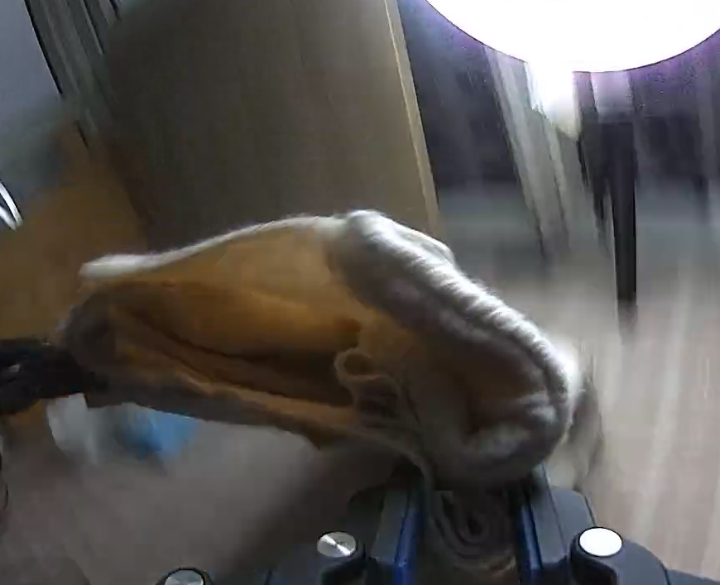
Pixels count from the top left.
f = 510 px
**Question:** What distance separates the spot at pixel (487, 444) from the camera?
A) 27 millimetres
B) 94 millimetres
C) 51 millimetres
D) 175 millimetres
**Answer:** B)

**Question:** I need the actual distance from the spot at pixel (360, 27) to the spot at pixel (153, 529), not the on-screen one.
A) 764 millimetres
B) 290 millimetres
C) 471 millimetres
D) 1241 millimetres
**Answer:** C)

**Question:** Does the spot at pixel (135, 192) lie beyond 2000 millimetres of the camera?
A) No
B) Yes
**Answer:** A)

**Question:** Of the spot at pixel (153, 529) and the spot at pixel (556, 506), which has the smaller depth?
A) the spot at pixel (153, 529)
B) the spot at pixel (556, 506)
**Answer:** B)

**Question:** Which would the camera see as farther away: the spot at pixel (360, 27) or the spot at pixel (151, 573)?
A) the spot at pixel (360, 27)
B) the spot at pixel (151, 573)
**Answer:** A)

**Question:** Q: distance between the spot at pixel (238, 553) and the spot at pixel (556, 506)?
A) 198 millimetres
B) 512 millimetres
C) 318 millimetres
**Answer:** C)

**Question:** The spot at pixel (238, 553) is how far from the camera?
A) 179 millimetres
B) 335 millimetres
C) 52 millimetres
D) 96 millimetres
**Answer:** B)

**Question:** How far is the spot at pixel (135, 192) from the spot at pixel (487, 444)?
A) 1809 millimetres
B) 383 millimetres
C) 832 millimetres
**Answer:** C)

